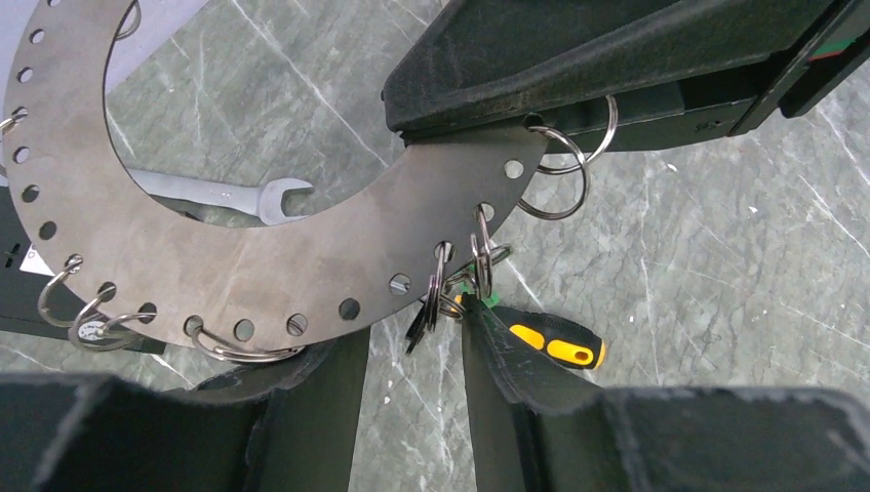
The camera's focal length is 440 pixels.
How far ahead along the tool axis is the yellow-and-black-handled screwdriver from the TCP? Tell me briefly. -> 5.4 cm or so.
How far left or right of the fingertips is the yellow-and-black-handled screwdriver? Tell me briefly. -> Roughly 8.4 cm to the right for the yellow-and-black-handled screwdriver.
